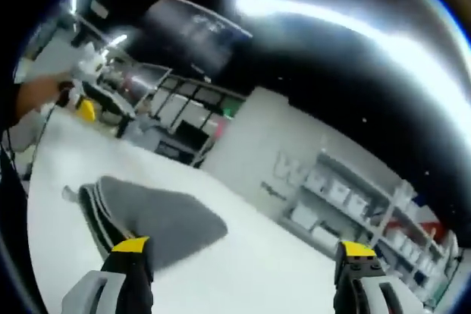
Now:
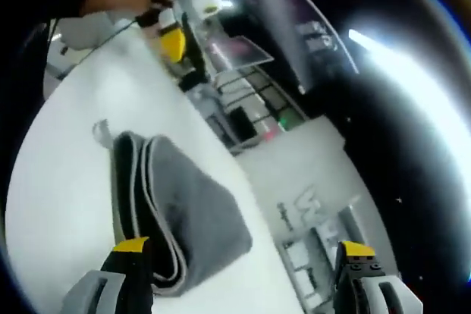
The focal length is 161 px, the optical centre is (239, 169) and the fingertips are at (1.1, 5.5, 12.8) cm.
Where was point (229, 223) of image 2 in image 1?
[193, 216]
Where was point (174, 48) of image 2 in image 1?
[88, 114]
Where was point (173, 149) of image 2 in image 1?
[115, 181]
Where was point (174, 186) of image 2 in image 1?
[127, 205]
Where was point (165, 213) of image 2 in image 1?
[126, 225]
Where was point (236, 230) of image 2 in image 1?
[204, 220]
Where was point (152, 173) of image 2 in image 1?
[104, 202]
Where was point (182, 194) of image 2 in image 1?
[133, 208]
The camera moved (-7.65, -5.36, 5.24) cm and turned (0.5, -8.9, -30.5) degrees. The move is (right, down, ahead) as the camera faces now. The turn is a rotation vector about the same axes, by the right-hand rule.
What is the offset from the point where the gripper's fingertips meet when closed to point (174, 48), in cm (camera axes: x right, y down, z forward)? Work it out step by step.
Same point in image 1: (88, 114)
Lens distortion: too large to triangulate
Estimated depth ≈ 13.9 cm
Right of the camera ≈ -7.8 cm
Down from the camera ≈ -14.3 cm
From the fingertips = (right, down, depth) - fingertips = (-7.8, -14.3, 13.9) - (1.1, 5.5, 12.8) = (-8.9, -19.8, 1.1) cm
Between the fingers? no
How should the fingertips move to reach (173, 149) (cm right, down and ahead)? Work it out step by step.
Same point in image 1: (115, 181)
Lens distortion: too large to triangulate
Estimated depth ≈ 20.9 cm
Right of the camera ≈ -9.2 cm
Down from the camera ≈ -2.8 cm
From the fingertips = (right, down, depth) - fingertips = (-9.2, -2.8, 20.9) - (1.1, 5.5, 12.8) = (-10.3, -8.3, 8.1) cm
Between the fingers? no
